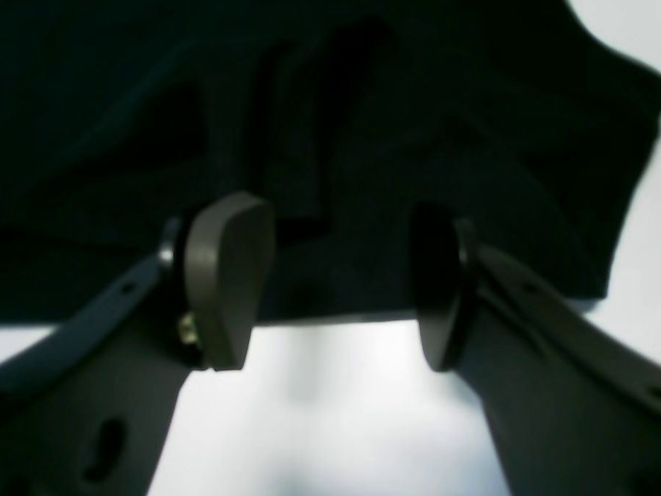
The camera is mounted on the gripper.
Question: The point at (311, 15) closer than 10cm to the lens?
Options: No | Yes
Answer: No

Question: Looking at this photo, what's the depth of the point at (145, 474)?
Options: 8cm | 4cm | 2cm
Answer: 8cm

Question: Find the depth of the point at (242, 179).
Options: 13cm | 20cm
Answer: 20cm

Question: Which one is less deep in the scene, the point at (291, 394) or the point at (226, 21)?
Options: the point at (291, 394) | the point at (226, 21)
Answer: the point at (291, 394)

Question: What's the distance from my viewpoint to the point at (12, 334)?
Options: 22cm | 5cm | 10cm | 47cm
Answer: 22cm

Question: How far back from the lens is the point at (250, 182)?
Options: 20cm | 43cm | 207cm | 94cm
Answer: 20cm

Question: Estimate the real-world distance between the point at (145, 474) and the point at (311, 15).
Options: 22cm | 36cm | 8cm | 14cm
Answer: 22cm

